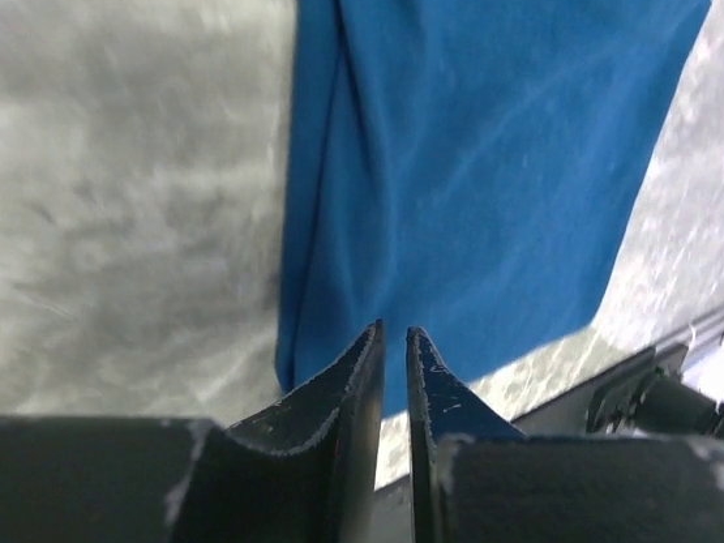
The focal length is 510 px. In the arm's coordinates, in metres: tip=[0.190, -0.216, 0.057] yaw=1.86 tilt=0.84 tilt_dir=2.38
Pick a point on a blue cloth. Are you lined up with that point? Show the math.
Blue cloth: at (483, 99)
Spot straight below the gripper: (318, 286)
Error right in the picture ~ 0.067 m
Error up in the picture ~ 0.055 m
Picture right, in the arm's axes = (cos(yaw), sin(yaw)) = (cos(1.86), sin(1.86)) = (-0.285, 0.958)
Picture up, in the arm's axes = (-sin(yaw), cos(yaw)) = (-0.958, -0.285)
Move = error right * picture right + error up * picture up = 0.067 * (-0.285, 0.958) + 0.055 * (-0.958, -0.285) = (-0.072, 0.049) m
Goal = tip + move = (0.190, -0.216) + (-0.072, 0.049) = (0.118, -0.167) m
Distance to move = sqrt((-0.072)**2 + 0.049**2) = 0.087 m
Lined up (within 0.02 m)? 0.087 >= 0.02, so no
